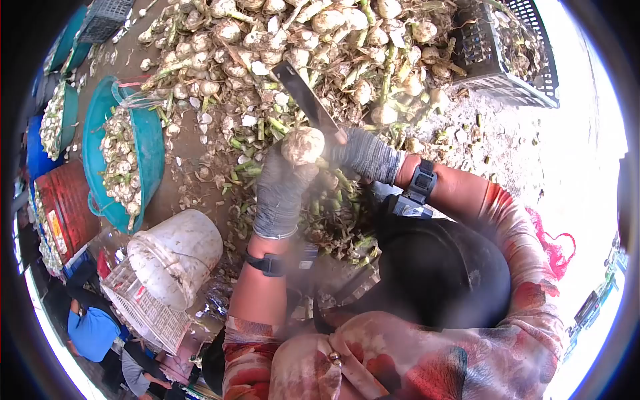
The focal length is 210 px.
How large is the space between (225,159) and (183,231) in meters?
0.241

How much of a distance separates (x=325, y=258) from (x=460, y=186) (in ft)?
1.597

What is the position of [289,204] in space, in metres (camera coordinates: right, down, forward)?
(-0.041, 0.000, 0.261)

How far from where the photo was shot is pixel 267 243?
0.279m

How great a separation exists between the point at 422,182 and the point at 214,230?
60.4 cm

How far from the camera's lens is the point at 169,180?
1.877 ft

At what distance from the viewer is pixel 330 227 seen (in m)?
0.558

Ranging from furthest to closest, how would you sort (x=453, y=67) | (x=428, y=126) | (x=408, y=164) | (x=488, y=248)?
(x=428, y=126), (x=453, y=67), (x=408, y=164), (x=488, y=248)

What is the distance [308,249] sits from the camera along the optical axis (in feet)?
1.004

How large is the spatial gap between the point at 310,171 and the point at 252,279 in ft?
0.576

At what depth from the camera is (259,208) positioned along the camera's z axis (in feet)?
0.893

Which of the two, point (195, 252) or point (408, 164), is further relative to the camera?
point (195, 252)

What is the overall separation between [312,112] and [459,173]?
0.242 meters

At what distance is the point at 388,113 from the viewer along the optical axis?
41.2cm

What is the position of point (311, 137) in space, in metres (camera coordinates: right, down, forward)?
(-0.012, -0.079, 0.237)

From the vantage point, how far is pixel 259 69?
0.345 meters

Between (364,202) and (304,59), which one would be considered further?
(364,202)

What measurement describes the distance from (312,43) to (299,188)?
26.4 centimetres

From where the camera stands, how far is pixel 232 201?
1.853ft

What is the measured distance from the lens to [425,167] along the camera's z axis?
266 millimetres

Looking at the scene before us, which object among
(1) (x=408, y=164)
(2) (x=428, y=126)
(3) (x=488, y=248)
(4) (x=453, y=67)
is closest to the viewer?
(3) (x=488, y=248)

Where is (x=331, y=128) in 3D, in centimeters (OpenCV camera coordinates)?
(1.5, -11.3, 29.5)
